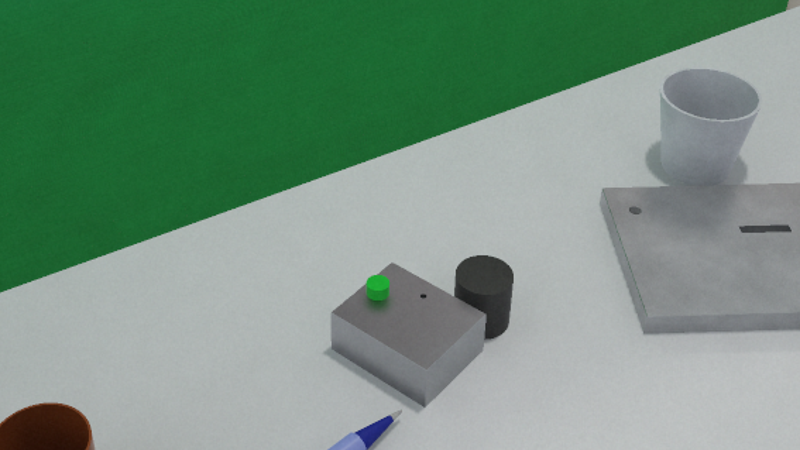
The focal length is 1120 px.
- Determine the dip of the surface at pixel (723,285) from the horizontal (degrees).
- 0°
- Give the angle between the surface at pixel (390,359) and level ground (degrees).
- 89°
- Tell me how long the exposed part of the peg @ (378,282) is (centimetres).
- 1.1 centimeters
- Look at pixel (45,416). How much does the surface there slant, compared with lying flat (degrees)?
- 90°
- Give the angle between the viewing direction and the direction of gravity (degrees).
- 50°
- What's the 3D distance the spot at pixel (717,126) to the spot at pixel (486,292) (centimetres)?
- 29.0 centimeters
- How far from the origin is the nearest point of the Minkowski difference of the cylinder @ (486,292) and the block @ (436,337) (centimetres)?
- 0.4 centimeters
